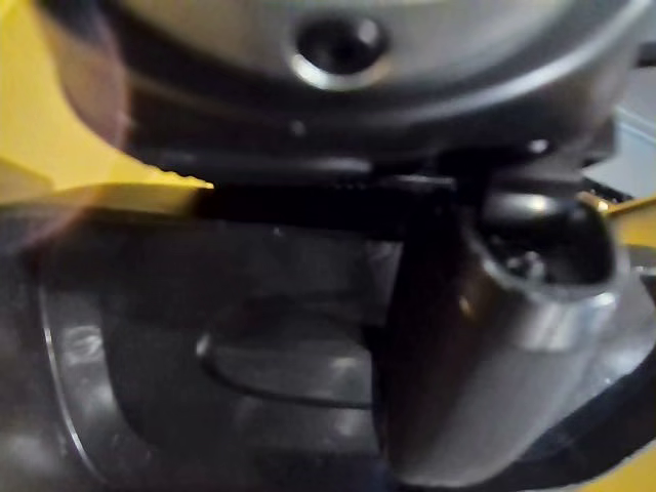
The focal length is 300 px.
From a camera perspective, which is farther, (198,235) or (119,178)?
(119,178)

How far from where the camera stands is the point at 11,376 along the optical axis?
0.118m

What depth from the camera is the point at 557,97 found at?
0.044 meters

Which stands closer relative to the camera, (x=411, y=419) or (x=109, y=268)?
(x=411, y=419)

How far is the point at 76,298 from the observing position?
0.115 meters

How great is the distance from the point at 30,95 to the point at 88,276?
0.071 metres

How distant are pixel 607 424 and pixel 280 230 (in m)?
0.182

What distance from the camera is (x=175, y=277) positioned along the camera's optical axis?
106 mm

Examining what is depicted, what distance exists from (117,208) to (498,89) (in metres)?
0.108

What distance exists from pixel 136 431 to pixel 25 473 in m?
0.042

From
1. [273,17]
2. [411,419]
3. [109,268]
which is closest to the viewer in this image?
[273,17]

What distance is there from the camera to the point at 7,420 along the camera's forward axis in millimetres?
118

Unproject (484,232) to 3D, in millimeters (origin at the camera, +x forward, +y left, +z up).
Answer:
(58, -27, 6)

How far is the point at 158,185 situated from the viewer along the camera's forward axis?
109 millimetres

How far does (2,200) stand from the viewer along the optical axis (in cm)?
10.3

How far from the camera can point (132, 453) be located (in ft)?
0.480

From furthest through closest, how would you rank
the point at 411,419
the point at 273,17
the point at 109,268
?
the point at 109,268
the point at 411,419
the point at 273,17

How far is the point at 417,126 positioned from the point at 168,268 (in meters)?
0.095

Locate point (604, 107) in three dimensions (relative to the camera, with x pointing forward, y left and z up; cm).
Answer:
(4.9, -4.2, 2.5)

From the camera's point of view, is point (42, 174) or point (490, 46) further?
point (42, 174)

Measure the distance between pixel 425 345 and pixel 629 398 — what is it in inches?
5.84

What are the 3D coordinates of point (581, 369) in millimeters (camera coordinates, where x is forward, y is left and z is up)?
(54, -43, -19)

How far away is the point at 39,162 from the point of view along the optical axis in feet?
0.382
